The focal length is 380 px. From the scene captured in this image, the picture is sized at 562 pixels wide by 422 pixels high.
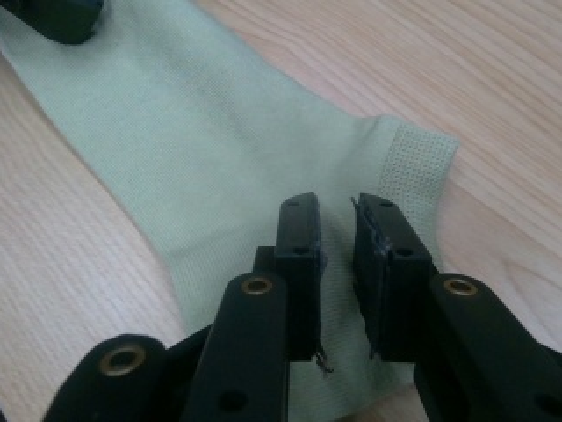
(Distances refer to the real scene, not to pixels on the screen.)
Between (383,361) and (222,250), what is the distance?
45 millimetres

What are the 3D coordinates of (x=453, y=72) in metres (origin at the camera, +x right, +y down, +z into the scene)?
(0.064, -0.051, 0.137)

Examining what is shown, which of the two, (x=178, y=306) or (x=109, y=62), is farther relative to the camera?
(x=109, y=62)

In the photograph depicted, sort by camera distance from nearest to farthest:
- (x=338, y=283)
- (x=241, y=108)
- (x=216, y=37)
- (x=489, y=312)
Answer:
(x=489, y=312) → (x=338, y=283) → (x=241, y=108) → (x=216, y=37)

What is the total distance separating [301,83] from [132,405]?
116mm

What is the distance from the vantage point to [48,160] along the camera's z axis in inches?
5.11

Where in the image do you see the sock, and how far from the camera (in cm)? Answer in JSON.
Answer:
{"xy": [192, 123], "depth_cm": 11.6}

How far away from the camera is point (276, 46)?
145 millimetres

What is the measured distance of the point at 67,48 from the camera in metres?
0.14

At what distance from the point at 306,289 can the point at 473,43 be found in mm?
126

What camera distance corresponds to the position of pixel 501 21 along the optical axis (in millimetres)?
146

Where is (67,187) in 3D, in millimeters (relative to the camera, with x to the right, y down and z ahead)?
(-69, -8, 126)

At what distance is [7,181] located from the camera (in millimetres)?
127

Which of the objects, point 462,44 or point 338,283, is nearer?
point 338,283

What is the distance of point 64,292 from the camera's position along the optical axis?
0.11 meters

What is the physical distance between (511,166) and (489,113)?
2.1 centimetres

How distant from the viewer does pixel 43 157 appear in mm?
131

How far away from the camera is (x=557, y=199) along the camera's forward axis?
0.12 m
